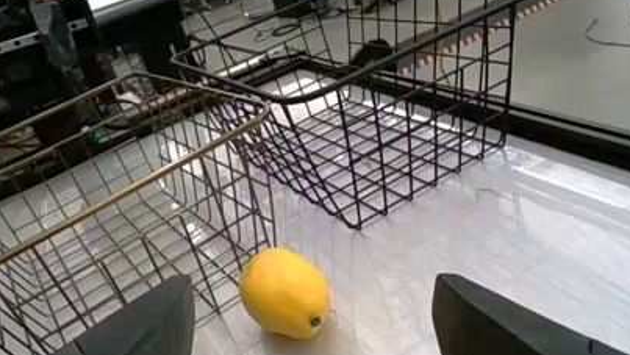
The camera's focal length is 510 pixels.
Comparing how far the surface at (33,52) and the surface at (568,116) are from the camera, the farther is the surface at (33,52).
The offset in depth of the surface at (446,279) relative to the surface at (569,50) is -2780 millimetres.
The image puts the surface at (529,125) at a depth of 460 millimetres.
